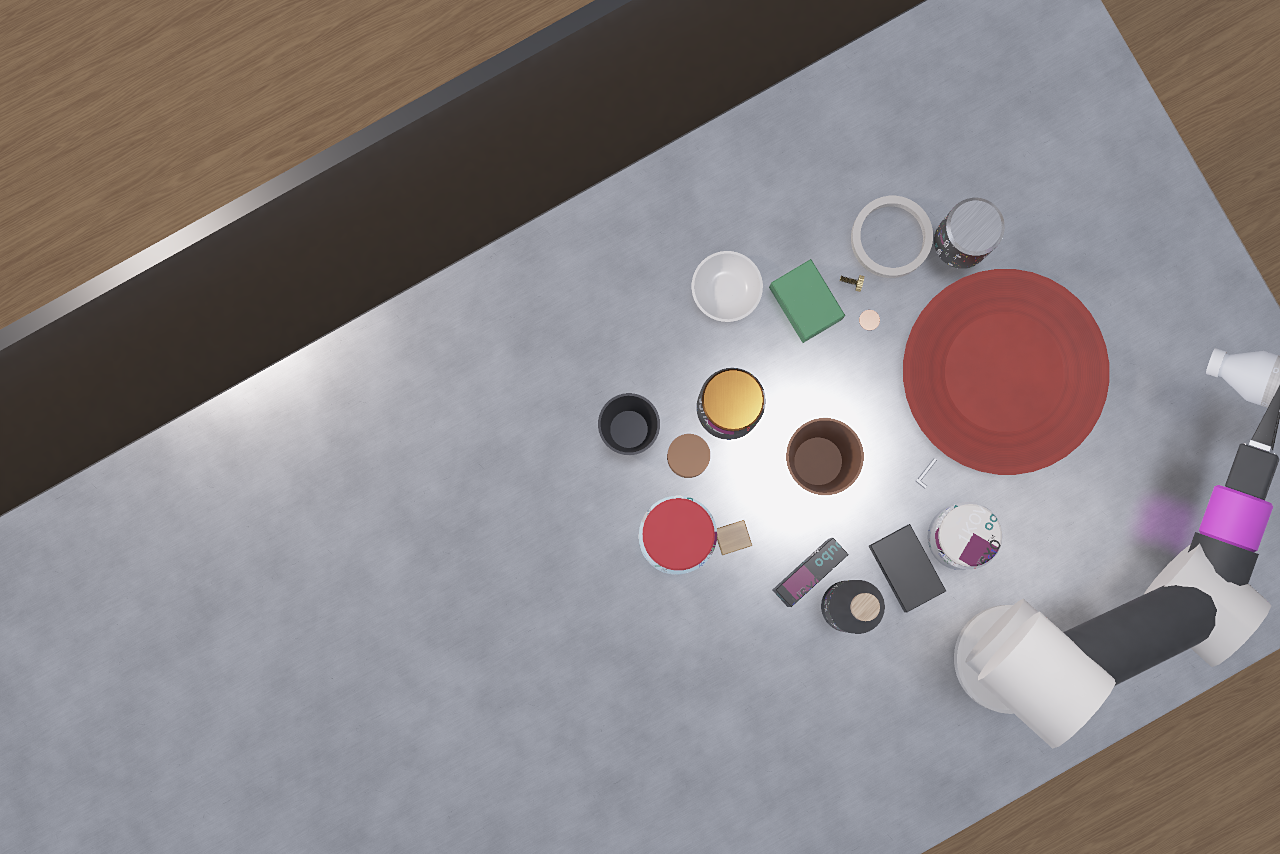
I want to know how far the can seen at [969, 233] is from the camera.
Roughly 9.2 ft
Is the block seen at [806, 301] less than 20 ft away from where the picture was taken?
Yes
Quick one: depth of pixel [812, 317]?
Roughly 9.4 ft
